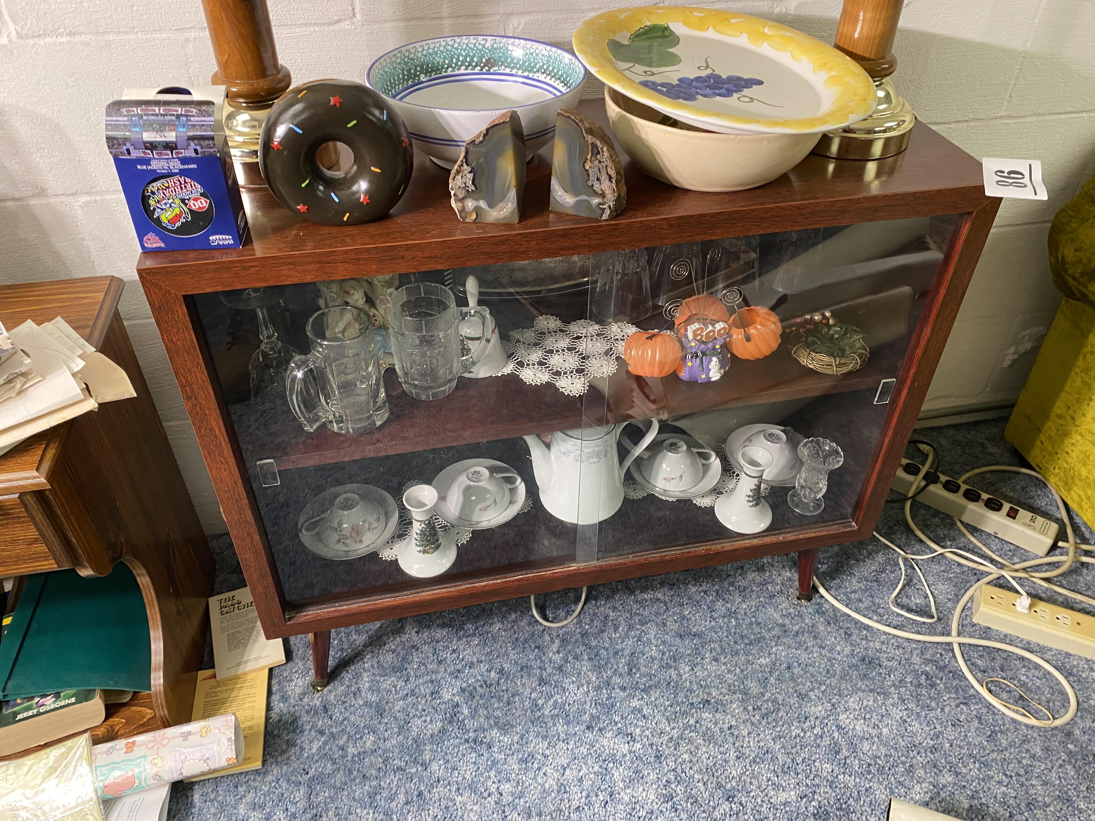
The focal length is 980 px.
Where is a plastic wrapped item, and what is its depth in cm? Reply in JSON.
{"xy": [168, 755], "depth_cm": 132.5}
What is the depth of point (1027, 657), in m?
1.52
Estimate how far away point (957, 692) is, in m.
1.48
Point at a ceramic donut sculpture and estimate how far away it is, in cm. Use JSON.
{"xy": [348, 128], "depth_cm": 99.2}
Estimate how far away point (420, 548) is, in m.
1.39
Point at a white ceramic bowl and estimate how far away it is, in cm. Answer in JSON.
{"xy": [475, 88], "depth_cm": 120.6}
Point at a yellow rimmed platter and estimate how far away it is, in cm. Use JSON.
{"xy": [724, 69], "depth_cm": 117.4}
